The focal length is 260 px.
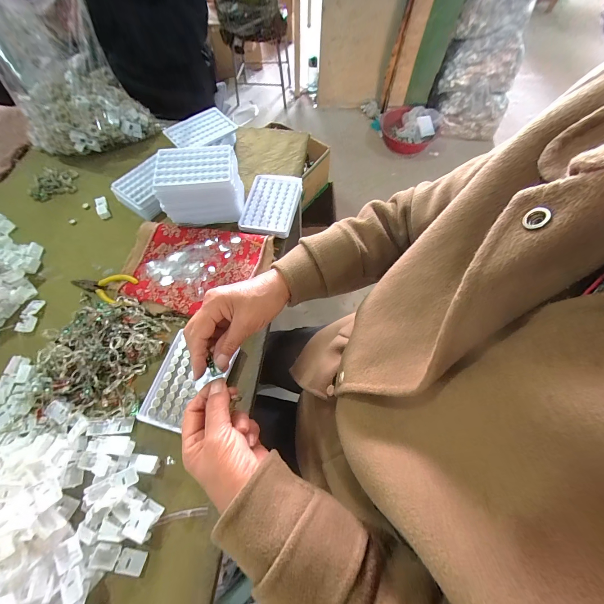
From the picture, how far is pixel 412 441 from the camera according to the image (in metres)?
0.20

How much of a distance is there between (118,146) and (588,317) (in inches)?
30.90

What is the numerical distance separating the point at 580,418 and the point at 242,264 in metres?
0.41

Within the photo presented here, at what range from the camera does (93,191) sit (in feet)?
1.75

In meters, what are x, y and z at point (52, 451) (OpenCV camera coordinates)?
(-0.298, 0.179, 0.312)

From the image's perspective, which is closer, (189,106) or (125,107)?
(125,107)

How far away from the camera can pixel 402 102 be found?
150.0 centimetres

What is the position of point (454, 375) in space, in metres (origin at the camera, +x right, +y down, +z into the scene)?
(0.102, 0.049, 0.175)

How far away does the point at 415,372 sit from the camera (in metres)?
0.21

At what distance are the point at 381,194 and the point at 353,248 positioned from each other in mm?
1434

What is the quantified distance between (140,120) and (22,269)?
39.3 centimetres

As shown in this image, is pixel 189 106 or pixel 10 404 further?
pixel 189 106

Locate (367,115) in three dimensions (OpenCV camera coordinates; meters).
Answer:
(0.416, -1.183, 1.661)

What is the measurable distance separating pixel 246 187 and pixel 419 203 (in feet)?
1.19

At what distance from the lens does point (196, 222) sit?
0.49 meters

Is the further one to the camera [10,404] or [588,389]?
[10,404]

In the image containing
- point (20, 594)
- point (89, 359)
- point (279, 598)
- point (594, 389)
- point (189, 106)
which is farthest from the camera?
point (189, 106)

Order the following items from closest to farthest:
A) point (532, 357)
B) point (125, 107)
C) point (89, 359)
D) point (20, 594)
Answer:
1. point (532, 357)
2. point (20, 594)
3. point (89, 359)
4. point (125, 107)

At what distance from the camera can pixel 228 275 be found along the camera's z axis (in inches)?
17.09

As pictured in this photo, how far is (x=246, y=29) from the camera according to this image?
130.2 centimetres

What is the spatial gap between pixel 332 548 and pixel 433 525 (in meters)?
0.09

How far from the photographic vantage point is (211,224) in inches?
19.54

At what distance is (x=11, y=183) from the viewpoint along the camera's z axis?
1.733ft
